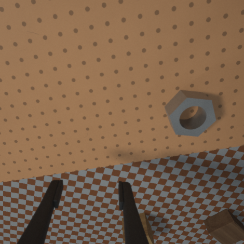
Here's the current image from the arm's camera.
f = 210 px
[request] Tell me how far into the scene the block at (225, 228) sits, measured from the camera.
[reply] 23.3 cm
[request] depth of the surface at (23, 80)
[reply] 15.8 cm
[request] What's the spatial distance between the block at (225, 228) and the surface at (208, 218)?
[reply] 2.0 cm
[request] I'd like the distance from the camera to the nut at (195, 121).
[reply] 17.5 cm
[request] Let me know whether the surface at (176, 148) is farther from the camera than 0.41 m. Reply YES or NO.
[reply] NO
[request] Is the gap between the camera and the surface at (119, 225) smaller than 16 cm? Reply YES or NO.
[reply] NO
